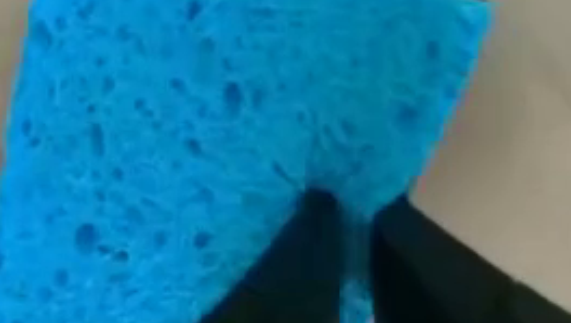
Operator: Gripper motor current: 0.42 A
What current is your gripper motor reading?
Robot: My gripper motor current reads 0.42 A.
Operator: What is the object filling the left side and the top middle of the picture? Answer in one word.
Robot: Sponge
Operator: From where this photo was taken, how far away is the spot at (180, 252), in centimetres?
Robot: 11.0
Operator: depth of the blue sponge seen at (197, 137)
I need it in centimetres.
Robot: 10.5
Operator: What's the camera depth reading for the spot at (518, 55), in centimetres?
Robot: 11.1
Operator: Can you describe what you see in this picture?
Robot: A bright blue sponge is pinched between two dark gripper fingers, in front of a blurry beige background.
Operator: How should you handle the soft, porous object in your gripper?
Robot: Hold it with a gentle but steady grip, since it squashes easily.
